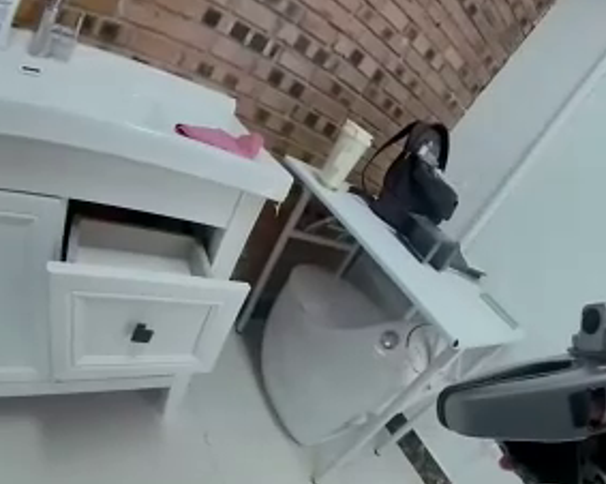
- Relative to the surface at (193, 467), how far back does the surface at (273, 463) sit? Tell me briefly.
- About 11.8 centimeters further away.
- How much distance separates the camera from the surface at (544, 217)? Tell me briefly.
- About 112.2 centimeters from the camera.
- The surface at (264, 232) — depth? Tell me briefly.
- 141.6 centimeters.
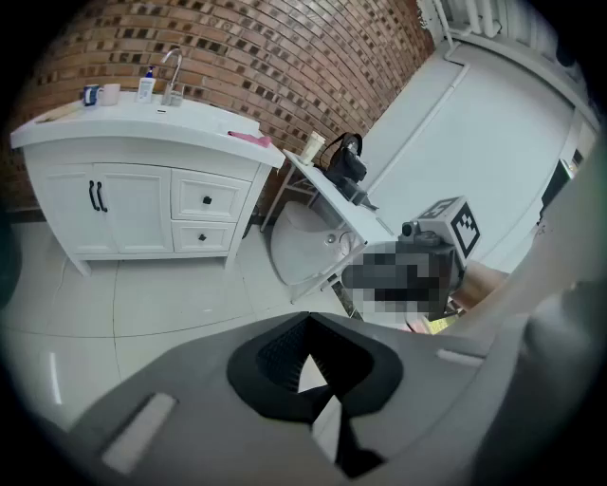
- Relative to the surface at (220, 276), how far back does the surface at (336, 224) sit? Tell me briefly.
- About 62.0 centimeters further away.
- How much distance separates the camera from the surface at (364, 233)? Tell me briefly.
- About 63.9 centimeters from the camera.
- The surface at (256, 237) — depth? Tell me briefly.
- 123.7 centimeters.
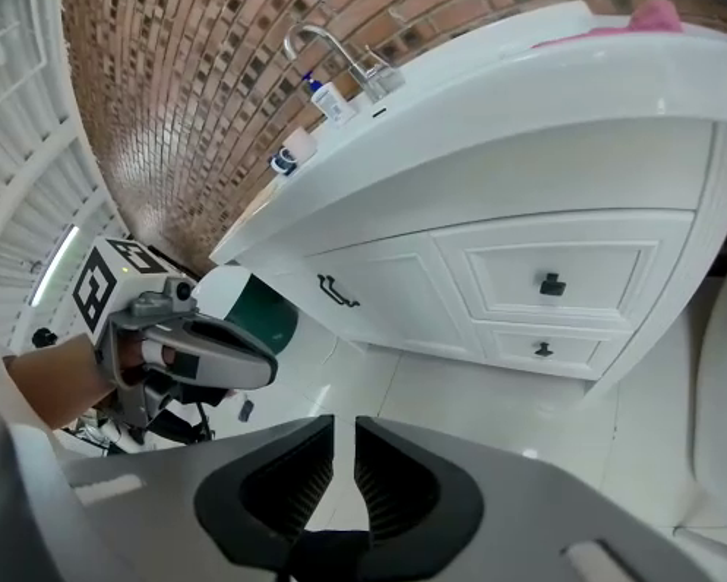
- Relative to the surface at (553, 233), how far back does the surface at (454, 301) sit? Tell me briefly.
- About 19.7 centimeters further away.
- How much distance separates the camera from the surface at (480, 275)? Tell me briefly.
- About 31.4 centimeters from the camera.
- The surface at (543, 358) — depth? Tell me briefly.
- 39.8 centimeters.
